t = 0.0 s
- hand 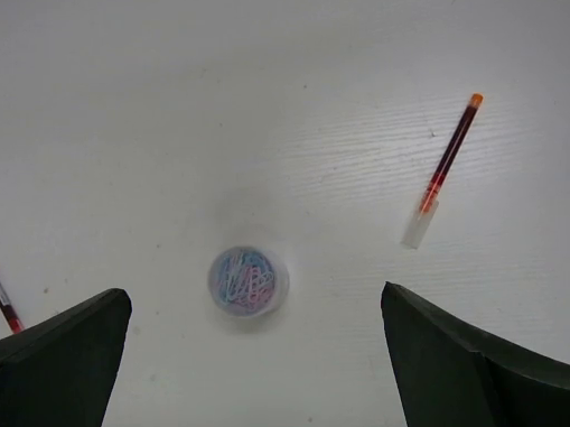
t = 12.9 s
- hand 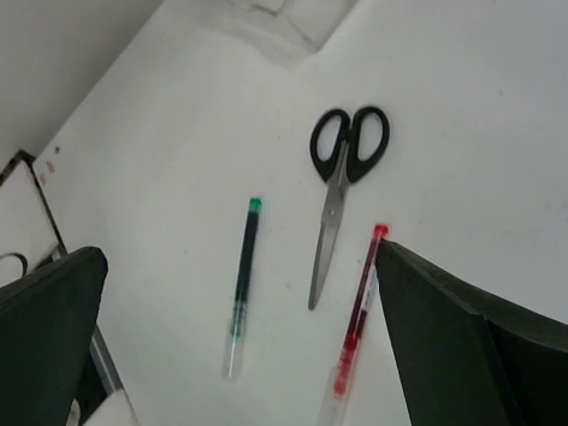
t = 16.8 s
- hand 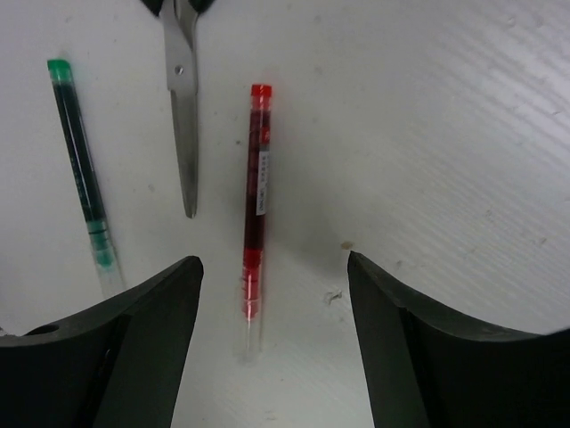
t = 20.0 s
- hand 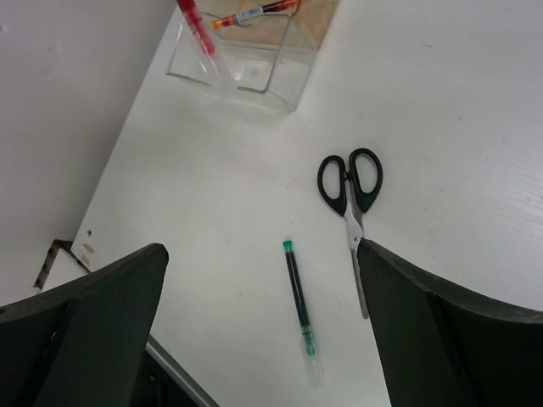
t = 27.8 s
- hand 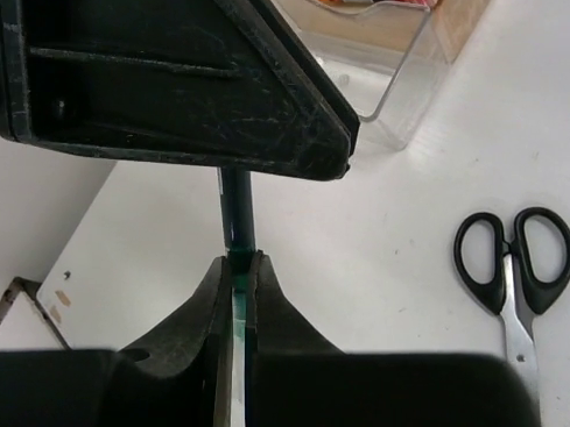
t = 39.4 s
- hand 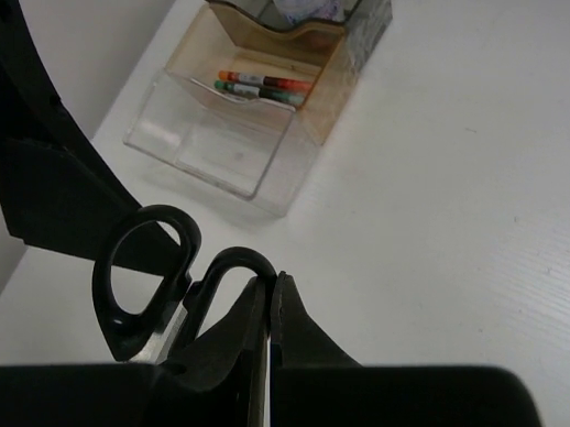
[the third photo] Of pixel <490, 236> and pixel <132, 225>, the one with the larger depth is pixel <132, 225>.
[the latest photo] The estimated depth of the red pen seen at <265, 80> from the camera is 439mm.
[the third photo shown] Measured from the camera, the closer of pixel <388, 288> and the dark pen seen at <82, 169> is pixel <388, 288>.
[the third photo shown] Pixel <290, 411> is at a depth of 195mm.
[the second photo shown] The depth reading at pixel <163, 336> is 396mm.
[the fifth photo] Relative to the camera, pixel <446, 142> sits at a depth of 324mm.
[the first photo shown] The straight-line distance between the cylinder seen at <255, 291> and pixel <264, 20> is 264mm.
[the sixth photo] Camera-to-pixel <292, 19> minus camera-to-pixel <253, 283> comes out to 276mm.
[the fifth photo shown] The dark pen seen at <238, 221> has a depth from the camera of 140mm.
